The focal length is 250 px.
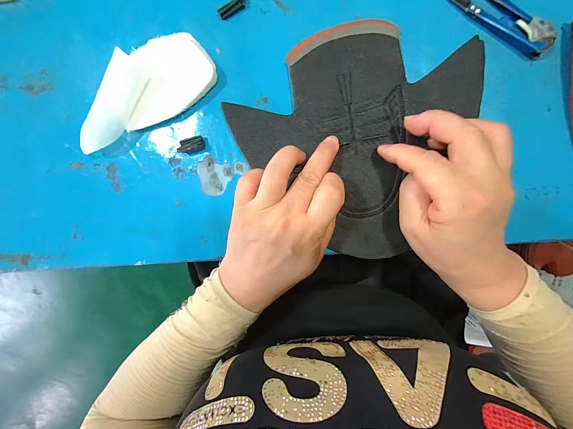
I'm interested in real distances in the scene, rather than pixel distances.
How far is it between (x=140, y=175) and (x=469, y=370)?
0.302m

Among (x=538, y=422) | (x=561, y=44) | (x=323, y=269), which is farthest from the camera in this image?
(x=323, y=269)

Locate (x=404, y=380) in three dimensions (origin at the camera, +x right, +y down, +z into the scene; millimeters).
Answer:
(72, 102, 154)

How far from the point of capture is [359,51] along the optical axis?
8.12 inches

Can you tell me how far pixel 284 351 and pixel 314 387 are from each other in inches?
1.39

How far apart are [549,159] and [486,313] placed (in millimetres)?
143

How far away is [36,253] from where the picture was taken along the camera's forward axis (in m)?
0.268

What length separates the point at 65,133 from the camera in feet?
0.812

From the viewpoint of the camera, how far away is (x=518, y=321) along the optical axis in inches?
7.30

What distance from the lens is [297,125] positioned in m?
0.218

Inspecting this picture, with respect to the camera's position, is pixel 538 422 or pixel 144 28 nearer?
pixel 538 422

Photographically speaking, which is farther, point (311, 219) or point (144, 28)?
point (144, 28)

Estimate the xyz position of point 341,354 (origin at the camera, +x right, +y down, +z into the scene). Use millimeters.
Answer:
(39, 100, 179)

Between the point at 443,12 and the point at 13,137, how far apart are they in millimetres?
413

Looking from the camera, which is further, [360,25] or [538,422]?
[360,25]

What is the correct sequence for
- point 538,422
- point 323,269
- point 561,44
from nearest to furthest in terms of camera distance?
point 538,422
point 561,44
point 323,269

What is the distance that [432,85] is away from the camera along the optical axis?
0.674 ft

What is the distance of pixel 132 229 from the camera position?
254 millimetres

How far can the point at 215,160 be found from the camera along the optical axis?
0.235 metres

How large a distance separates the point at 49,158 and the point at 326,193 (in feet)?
0.911

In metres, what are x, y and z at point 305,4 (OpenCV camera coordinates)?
(0.016, -0.176, 0.209)

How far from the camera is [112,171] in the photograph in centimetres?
24.7

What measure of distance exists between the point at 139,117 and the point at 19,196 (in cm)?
16.3
